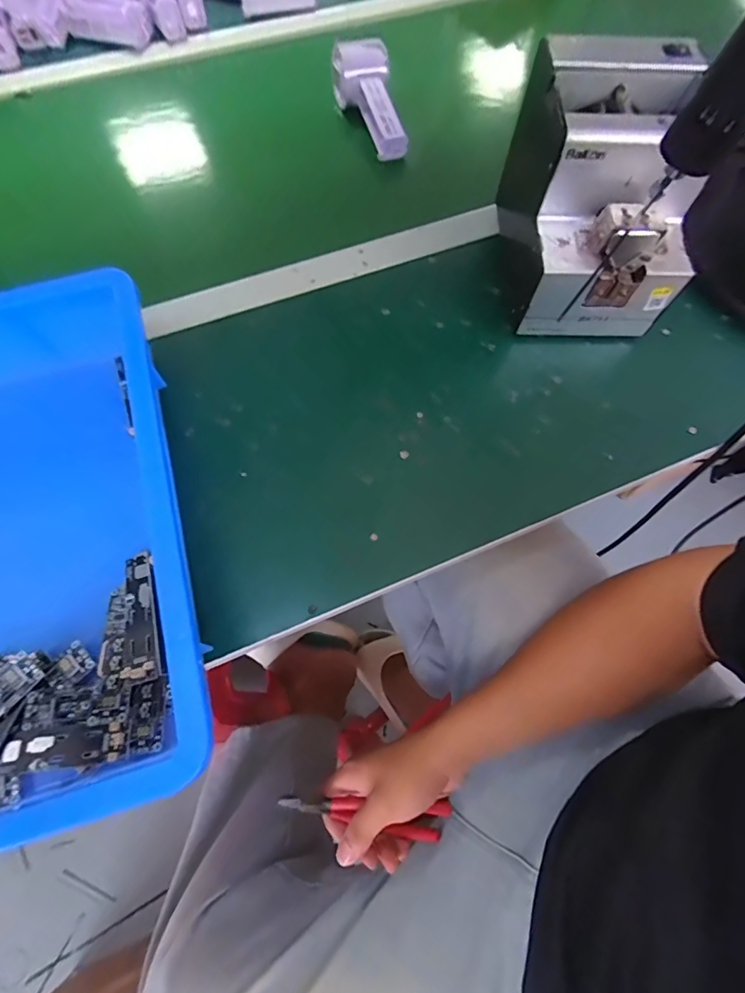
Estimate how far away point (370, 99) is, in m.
0.52
